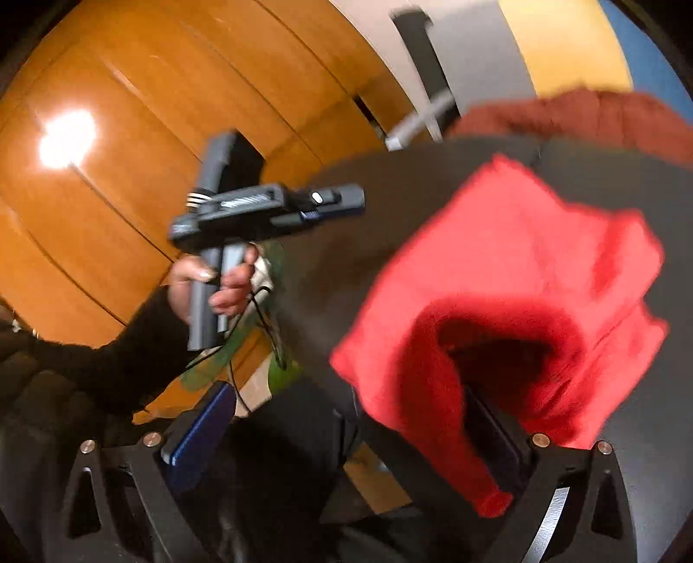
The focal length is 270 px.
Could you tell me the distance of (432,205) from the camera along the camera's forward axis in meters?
0.392

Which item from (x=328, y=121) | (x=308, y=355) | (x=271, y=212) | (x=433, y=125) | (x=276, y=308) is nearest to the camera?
(x=271, y=212)

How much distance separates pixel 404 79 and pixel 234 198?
1.585m

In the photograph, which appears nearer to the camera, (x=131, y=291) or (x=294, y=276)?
(x=294, y=276)

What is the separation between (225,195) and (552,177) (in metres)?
0.407

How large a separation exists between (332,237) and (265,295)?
0.193m

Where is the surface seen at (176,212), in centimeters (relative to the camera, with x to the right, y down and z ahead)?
(-68.8, -36.9, 88.4)

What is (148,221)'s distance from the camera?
0.833 meters

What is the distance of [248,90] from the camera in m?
0.828

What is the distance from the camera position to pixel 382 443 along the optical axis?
231 mm

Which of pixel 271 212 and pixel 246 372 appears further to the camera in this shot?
pixel 246 372

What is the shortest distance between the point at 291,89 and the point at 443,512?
1417mm

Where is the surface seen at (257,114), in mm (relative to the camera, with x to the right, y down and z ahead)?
(-380, -817, 903)

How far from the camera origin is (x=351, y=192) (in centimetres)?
20.7

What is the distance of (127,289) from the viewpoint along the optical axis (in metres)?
0.870

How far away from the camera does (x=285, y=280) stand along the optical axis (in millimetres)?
551

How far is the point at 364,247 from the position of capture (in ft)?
1.433
